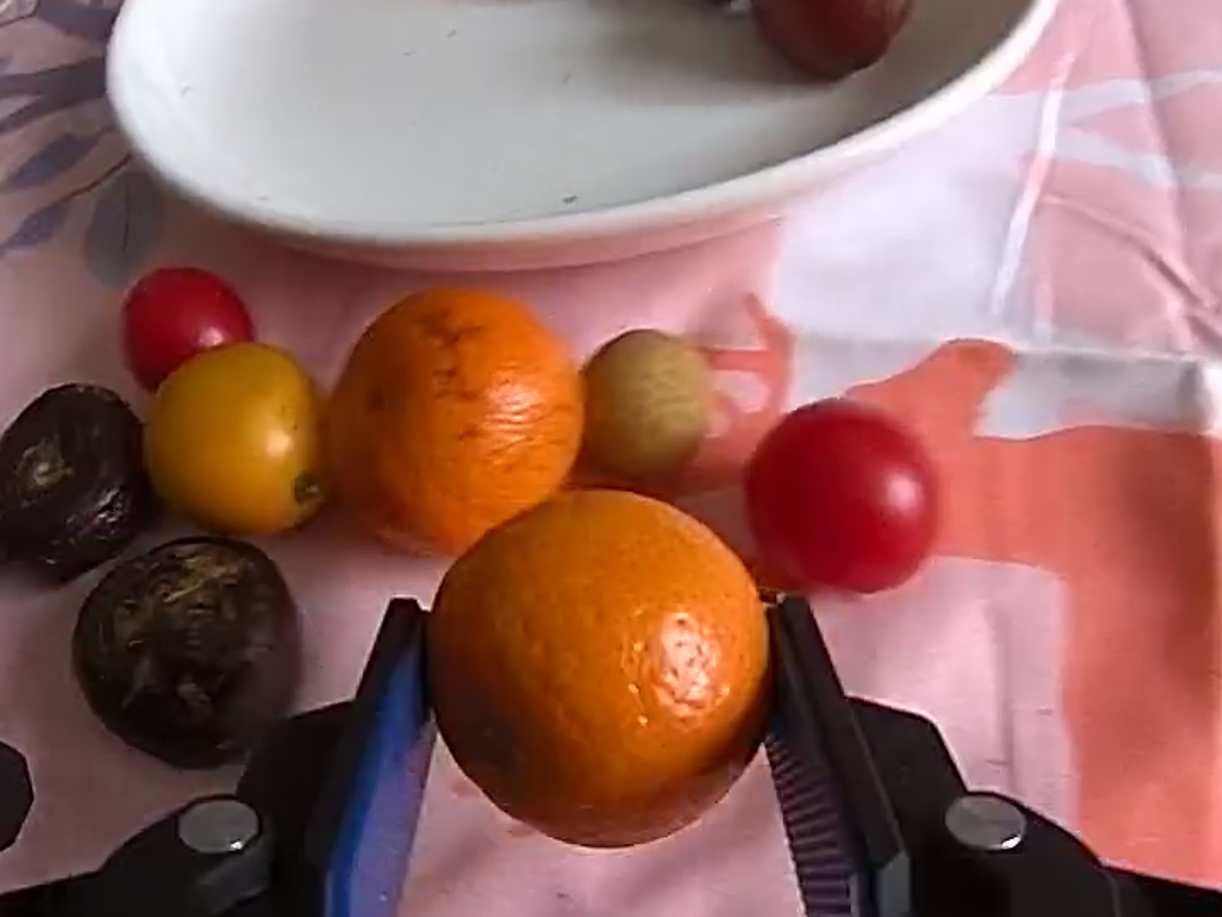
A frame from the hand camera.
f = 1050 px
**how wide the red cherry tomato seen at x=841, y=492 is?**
about 3.0 centimeters

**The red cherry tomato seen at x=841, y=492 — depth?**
about 15.4 centimeters

